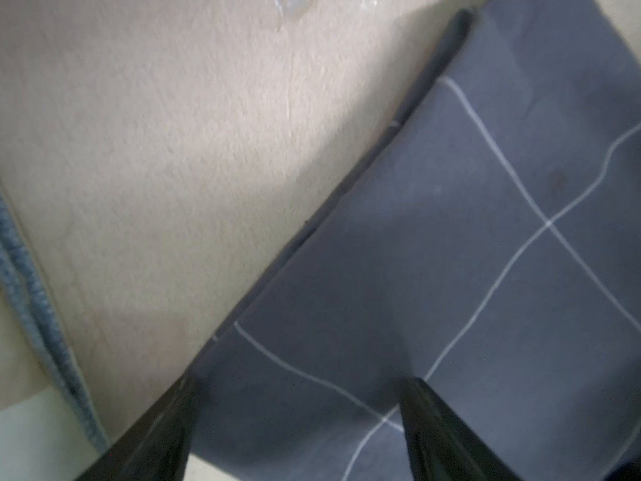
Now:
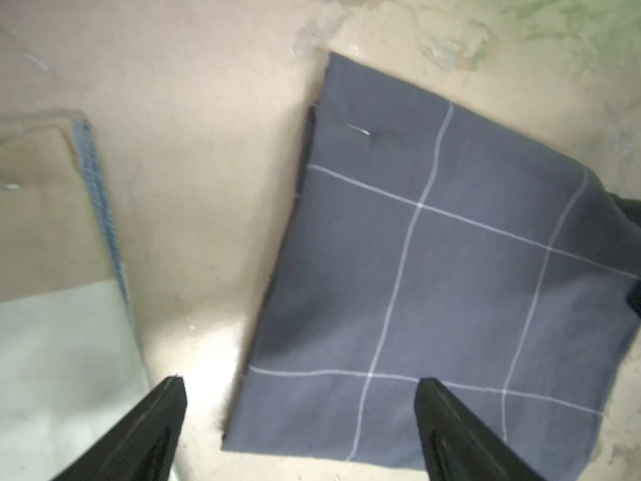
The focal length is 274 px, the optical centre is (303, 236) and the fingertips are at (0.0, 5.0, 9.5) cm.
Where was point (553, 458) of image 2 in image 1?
out of view
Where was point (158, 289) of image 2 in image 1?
[125, 374]
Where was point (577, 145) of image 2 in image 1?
out of view
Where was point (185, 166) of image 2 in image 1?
[138, 205]
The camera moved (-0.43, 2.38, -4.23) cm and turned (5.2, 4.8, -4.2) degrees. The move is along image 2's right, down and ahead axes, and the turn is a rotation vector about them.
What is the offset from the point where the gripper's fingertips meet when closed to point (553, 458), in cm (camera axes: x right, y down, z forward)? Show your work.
Same point in image 1: out of view, so can't triangulate
Estimated depth: about 19.2 cm
Right of the camera: about 17.6 cm
Down from the camera: about 14.6 cm
Offset = (right, down, depth) - fingertips = (17.6, 14.6, 19.2) - (0.0, 5.0, 9.5) = (17.6, 9.6, 9.7) cm
If I closed now, would that point be between the fingertips? no
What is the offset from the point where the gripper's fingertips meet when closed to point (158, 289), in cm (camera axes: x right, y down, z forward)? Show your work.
Same point in image 1: (125, 374)
Lens distortion: small
Without the rotation = (125, 374) rotated by (-5.2, -4.8, 4.2) degrees = (68, 401)
Shift in y = 401 - 289 = 112 px
Pixels from centre = 401 - 236 = 165 px
Depth = (focal length * move down - pixels from centre * move ahead) / shift = (274 * 2.38 - 165 * (-4.23)) / 112 = (652.12 - (-697.95)) / 112 = 1350.07 / 112 = 12.1 cm
Right of the camera = (x - centre x) * depth / focal length = (158 - 303) * 12.1 / 274 = -6.4 cm
Down from the camera = (y - centre y) * depth / focal length = (289 - 236) * 12.1 / 274 = 2.3 cm
Offset = (right, down, depth) - fingertips = (-6.4, 2.3, 12.1) - (0.0, 5.0, 9.5) = (-6.4, -2.7, 2.6) cm
If I closed now, would that point be between the fingertips? no
